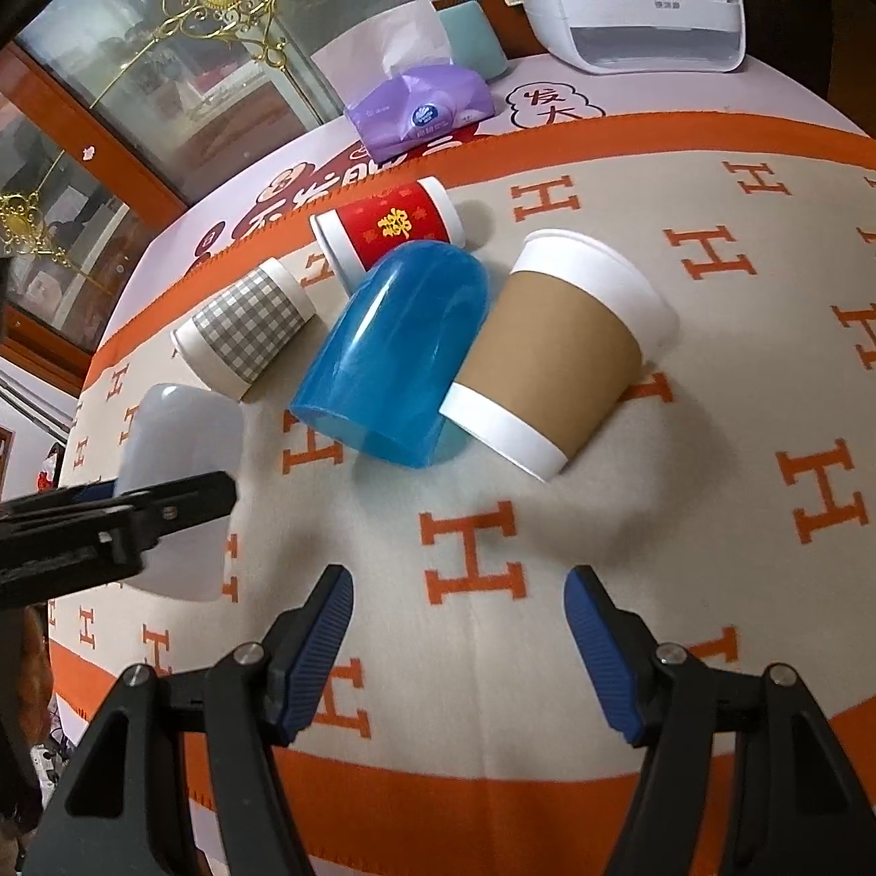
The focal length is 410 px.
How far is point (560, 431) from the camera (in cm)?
14.2
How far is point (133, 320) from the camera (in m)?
0.425
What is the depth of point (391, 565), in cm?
19.1
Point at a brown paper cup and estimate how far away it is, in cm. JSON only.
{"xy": [575, 323], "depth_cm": 13.3}
